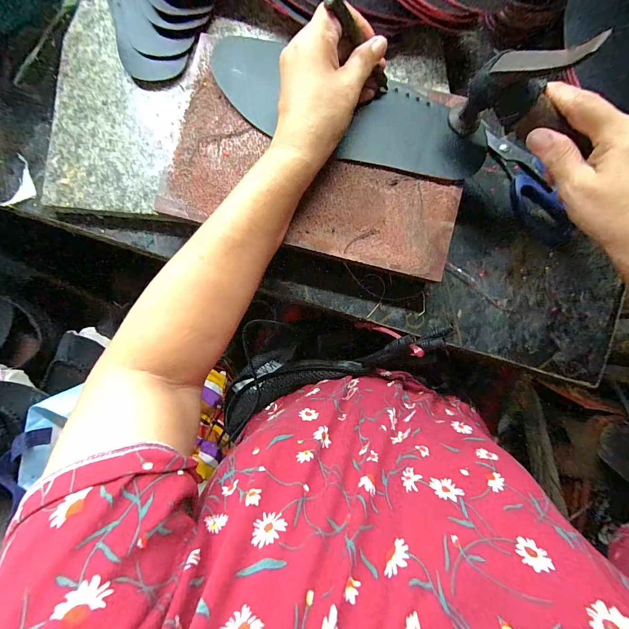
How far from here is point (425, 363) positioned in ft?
1.627

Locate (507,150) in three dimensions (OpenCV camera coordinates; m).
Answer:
(0.205, -0.175, 0.330)

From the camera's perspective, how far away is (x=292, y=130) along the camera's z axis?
238 millimetres

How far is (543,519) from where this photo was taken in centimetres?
20.1

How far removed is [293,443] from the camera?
0.766 ft

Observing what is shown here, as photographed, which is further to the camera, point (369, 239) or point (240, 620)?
point (369, 239)

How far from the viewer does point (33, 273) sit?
0.576 meters

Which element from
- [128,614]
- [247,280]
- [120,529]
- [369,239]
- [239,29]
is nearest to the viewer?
[128,614]

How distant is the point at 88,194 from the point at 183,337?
0.678ft

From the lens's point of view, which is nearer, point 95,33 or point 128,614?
point 128,614

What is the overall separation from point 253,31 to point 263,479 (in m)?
0.420

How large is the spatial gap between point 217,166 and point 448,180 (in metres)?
0.219

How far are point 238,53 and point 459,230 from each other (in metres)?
0.277

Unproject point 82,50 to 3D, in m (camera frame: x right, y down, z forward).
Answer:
(-0.240, -0.274, 0.321)

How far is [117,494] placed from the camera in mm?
154

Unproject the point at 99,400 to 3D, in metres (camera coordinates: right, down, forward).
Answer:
(-0.146, 0.058, 0.210)

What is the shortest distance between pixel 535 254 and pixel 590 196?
110 mm

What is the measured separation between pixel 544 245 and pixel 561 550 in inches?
10.82

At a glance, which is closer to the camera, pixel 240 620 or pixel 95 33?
pixel 240 620

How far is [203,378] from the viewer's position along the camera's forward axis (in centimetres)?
27.3

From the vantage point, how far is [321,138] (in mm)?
239

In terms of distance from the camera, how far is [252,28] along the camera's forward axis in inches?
12.72

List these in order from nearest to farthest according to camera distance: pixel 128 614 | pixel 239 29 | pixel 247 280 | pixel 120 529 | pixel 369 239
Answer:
pixel 128 614, pixel 120 529, pixel 247 280, pixel 369 239, pixel 239 29
